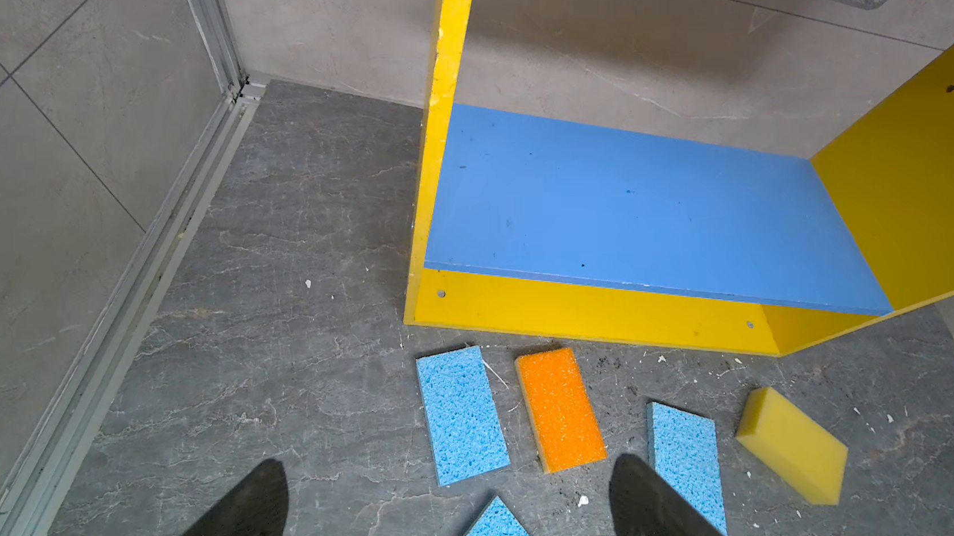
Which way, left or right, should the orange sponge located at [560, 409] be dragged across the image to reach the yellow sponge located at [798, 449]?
Right
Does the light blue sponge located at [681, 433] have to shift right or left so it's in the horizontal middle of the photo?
Left
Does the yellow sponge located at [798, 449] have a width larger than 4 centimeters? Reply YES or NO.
YES
